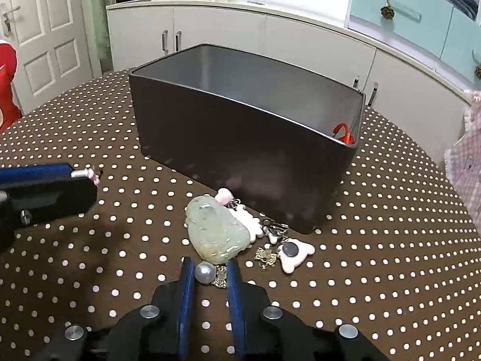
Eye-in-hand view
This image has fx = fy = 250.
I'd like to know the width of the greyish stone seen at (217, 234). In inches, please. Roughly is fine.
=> 1 inch
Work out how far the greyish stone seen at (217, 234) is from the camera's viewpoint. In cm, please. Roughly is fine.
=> 13 centimeters
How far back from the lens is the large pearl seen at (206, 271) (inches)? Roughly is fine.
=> 5 inches
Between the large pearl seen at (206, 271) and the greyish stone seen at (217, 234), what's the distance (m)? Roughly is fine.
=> 0.02 meters
